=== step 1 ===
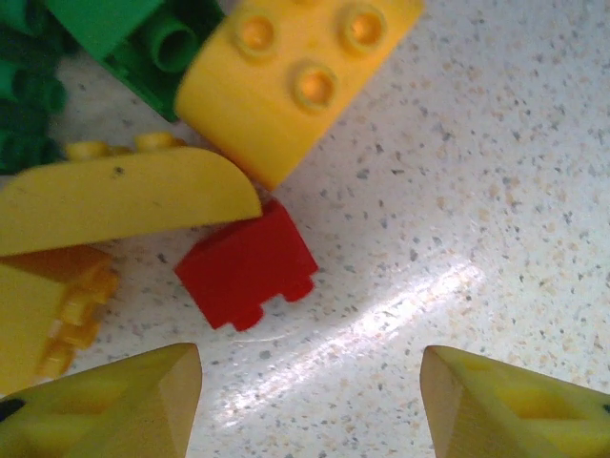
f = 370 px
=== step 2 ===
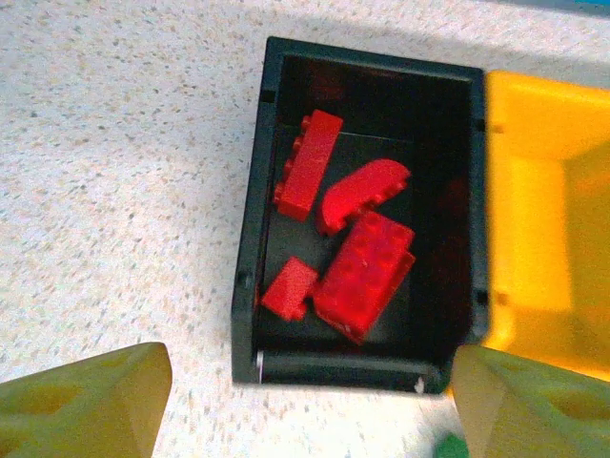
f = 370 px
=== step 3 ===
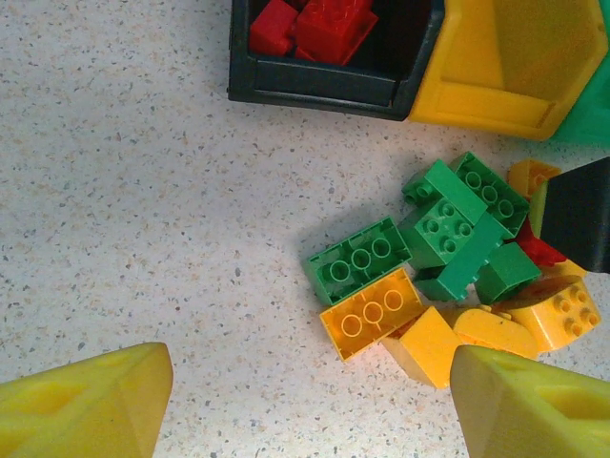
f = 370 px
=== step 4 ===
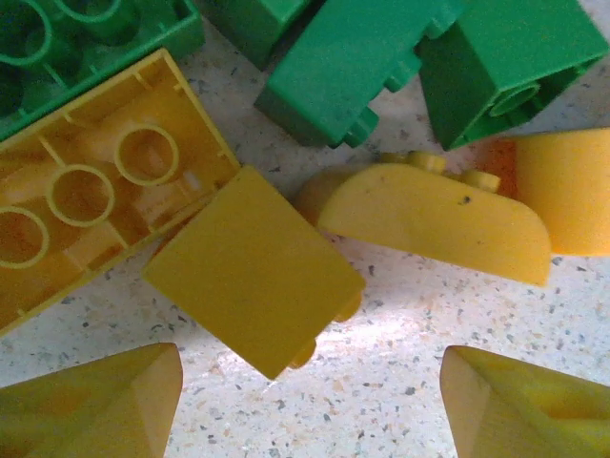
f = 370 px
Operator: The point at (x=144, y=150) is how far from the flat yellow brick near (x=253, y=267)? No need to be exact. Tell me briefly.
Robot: It's about 40 mm.
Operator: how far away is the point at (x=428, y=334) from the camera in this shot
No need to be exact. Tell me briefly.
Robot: It's about 128 mm away.
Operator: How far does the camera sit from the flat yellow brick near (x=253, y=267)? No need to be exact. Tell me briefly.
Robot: It's about 78 mm away.
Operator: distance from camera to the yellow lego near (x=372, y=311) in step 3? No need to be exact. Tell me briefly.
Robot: 231 mm from the camera.
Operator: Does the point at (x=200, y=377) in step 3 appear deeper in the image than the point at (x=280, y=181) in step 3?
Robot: no
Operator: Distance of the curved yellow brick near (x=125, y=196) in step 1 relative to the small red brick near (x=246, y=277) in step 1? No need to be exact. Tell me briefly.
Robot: ~35 mm
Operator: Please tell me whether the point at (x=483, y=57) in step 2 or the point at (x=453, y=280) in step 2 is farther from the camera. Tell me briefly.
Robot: the point at (x=483, y=57) in step 2
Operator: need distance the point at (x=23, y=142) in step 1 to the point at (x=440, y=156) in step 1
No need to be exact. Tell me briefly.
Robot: Estimated: 124 mm.
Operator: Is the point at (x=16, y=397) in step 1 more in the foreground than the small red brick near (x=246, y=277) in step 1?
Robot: yes
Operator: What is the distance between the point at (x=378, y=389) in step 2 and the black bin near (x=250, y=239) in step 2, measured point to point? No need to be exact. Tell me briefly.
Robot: Estimated: 113 mm.
